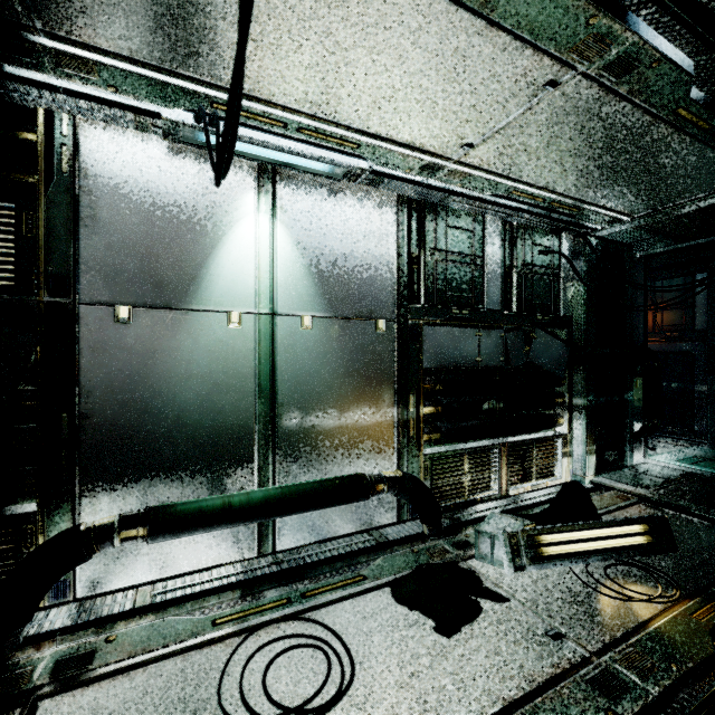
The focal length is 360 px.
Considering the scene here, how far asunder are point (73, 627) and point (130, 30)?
4.47 m

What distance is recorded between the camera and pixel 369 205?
14.9 ft

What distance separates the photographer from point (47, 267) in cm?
313

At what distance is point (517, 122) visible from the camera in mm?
3334

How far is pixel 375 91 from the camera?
294 centimetres

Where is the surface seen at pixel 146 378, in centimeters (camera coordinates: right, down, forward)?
(-204, 20, 346)

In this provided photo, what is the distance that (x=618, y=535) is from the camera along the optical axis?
3.99m

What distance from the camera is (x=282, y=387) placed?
405 cm

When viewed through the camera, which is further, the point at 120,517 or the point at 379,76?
the point at 120,517

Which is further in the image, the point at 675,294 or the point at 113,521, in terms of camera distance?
the point at 675,294

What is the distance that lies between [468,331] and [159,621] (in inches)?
187

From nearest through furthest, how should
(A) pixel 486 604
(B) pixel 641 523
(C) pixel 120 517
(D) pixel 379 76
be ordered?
1. (D) pixel 379 76
2. (C) pixel 120 517
3. (A) pixel 486 604
4. (B) pixel 641 523

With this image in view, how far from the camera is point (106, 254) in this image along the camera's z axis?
3320 mm

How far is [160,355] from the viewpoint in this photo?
11.5 feet

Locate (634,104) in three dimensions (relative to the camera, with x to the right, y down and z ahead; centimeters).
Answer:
(240, -219, 310)

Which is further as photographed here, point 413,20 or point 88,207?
point 88,207

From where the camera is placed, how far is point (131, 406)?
3.41 meters

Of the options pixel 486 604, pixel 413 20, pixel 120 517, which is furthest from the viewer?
pixel 486 604

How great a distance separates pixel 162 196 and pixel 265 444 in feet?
8.99

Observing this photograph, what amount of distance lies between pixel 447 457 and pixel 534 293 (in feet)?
10.1

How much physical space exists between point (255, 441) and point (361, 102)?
11.3ft

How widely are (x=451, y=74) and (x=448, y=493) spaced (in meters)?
4.80

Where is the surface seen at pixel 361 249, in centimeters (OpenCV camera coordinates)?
(5, -135, 449)
